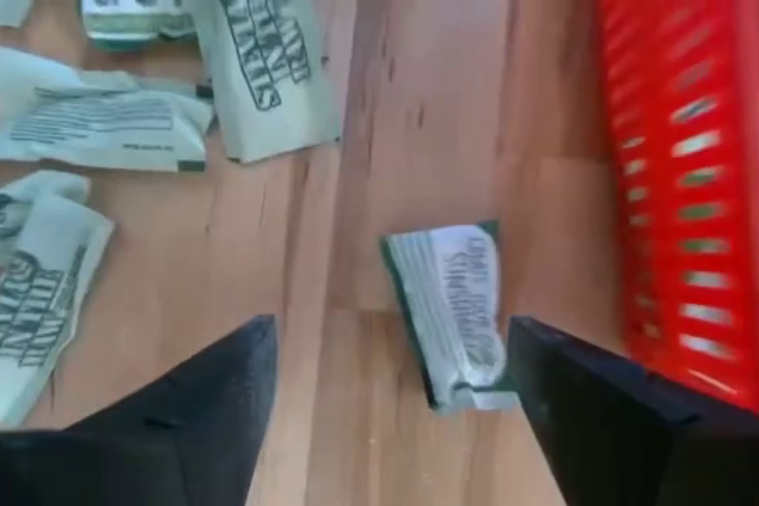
Forward distance along the gripper's pointing direction, fingertips to the red basket located at (x=675, y=148), in mm? No need to be exact.
Answer:
It's 13 mm.
What lateral offset do the fingertips have to make up to be aligned with the packet located at (x=443, y=266), in mm? No need to be exact.
Answer:
14 mm right, roughly.
Follow the gripper's pointing line: does it get within 46 mm of the red basket located at (x=675, y=148)? True or false?
Answer:
False
What's the z-distance of the packet located at (x=443, y=266) from the camera, in mm? No need to be exact.
Answer:
The camera is 127 mm from the packet located at (x=443, y=266).
